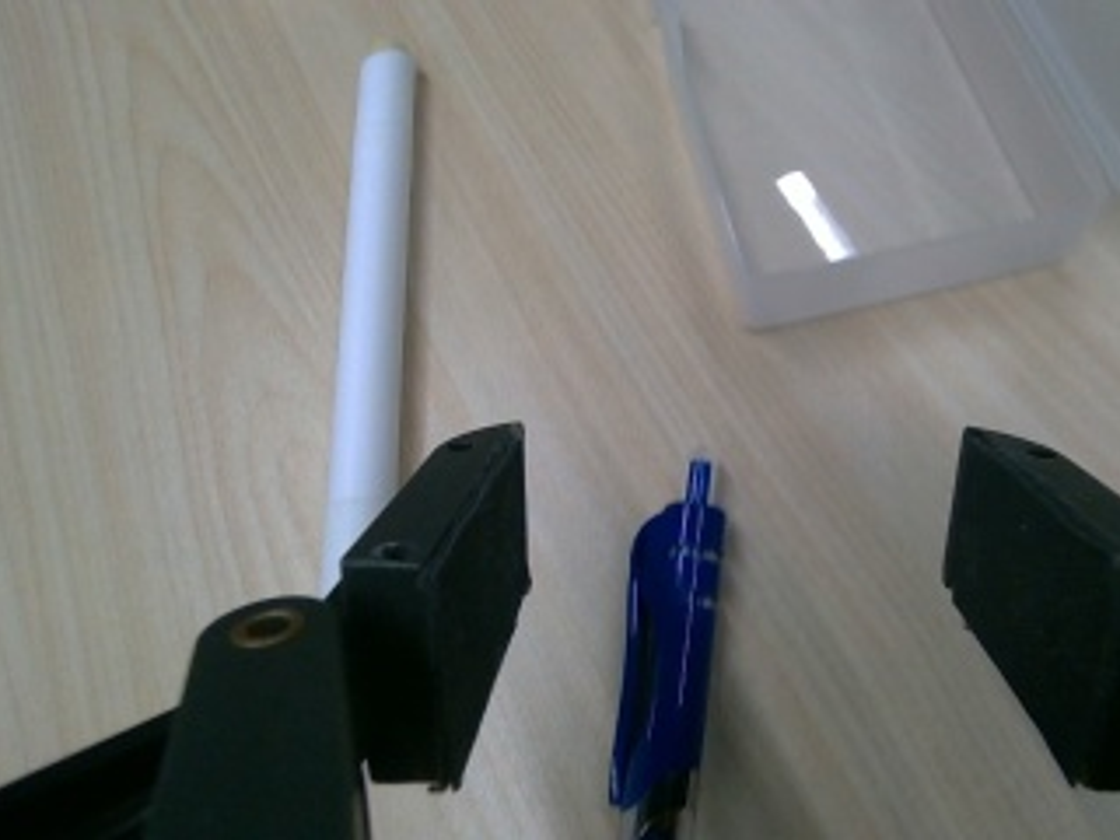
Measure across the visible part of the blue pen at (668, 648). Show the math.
True size ~ 1.4 cm
Edge pixels: (629, 645), (709, 653)
Size in pixels = sqrt((709 - 629)**2 + (653 - 645)**2) = 80 px
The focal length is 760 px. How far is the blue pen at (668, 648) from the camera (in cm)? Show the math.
Depth = focal length * true size / size in pixels = 760 * 1.4 / 80 = 13.3 cm
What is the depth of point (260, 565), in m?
0.15
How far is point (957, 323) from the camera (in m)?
0.15
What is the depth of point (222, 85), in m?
0.20
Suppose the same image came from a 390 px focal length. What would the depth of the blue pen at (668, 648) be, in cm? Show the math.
Depth = focal length * true size / size in pixels = 390 * 1.4 / 80 = 6.8 cm
